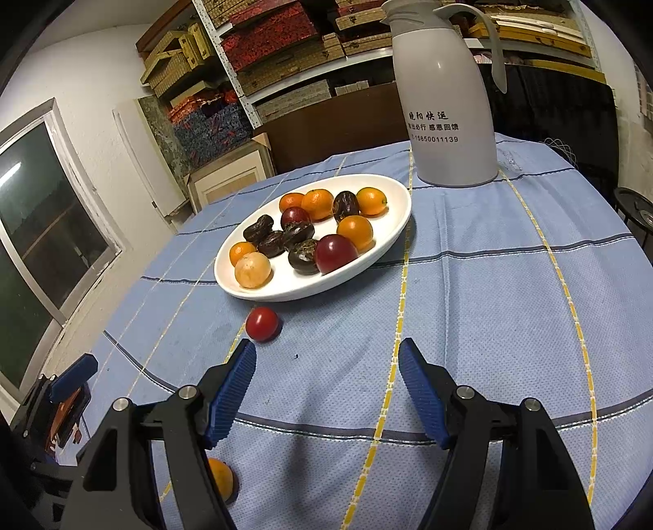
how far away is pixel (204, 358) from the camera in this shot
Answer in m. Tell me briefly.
The camera is 0.236 m from pixel (204, 358).
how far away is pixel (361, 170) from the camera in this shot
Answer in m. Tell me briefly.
The camera is 0.463 m from pixel (361, 170).
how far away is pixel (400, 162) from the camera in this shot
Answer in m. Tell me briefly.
The camera is 0.427 m from pixel (400, 162).
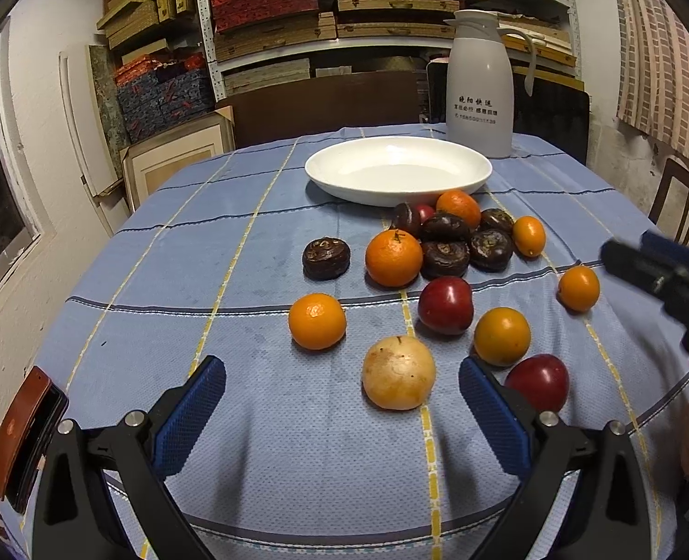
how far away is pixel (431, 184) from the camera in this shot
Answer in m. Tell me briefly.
The camera is 0.354 m from pixel (431, 184).
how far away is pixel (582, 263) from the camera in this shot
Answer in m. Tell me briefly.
The camera is 0.218 m from pixel (582, 263).
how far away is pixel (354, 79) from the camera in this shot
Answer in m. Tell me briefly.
The camera is 0.998 m from pixel (354, 79).
